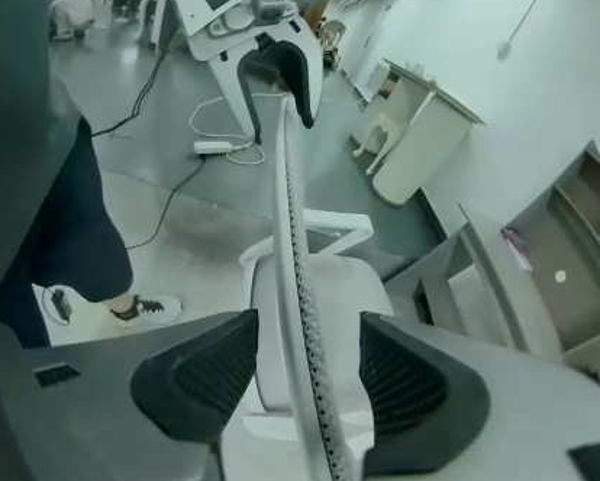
Query: I need to know: is pixel (350,154) nearer the camera than pixel (180,229) is? Answer yes or no.
Result: no
Query: I need to know: is pixel (186,22) nearer the camera than pixel (496,215) is? Answer yes or no.
Result: yes
Query: I need to know: is pixel (152,207) nearer the camera than pixel (431,225) is? Answer yes or no.
Result: yes
